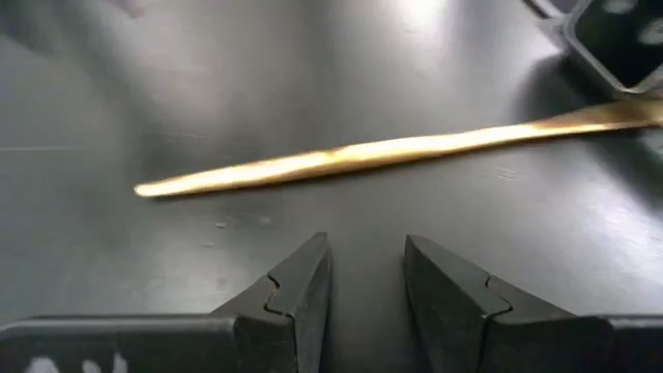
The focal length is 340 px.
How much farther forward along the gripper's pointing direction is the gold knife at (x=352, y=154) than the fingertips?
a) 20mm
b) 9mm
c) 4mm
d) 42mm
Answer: a
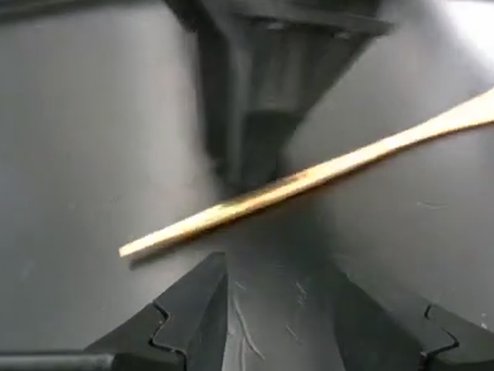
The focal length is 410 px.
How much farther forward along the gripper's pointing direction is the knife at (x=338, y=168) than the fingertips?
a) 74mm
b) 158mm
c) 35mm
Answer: a
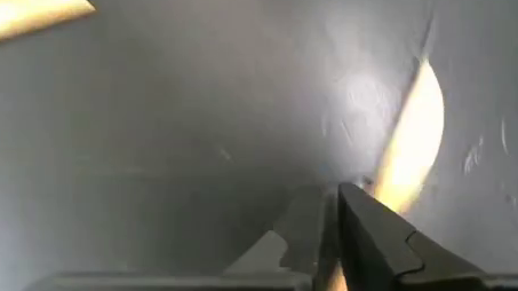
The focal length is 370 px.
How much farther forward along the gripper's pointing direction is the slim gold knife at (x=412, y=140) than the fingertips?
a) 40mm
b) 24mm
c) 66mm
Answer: b
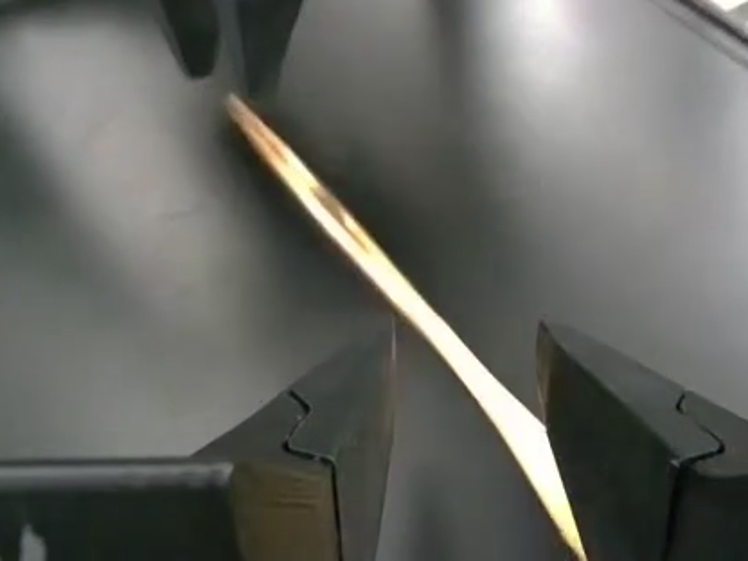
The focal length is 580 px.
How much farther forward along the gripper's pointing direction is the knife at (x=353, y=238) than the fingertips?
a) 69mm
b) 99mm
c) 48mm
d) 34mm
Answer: a
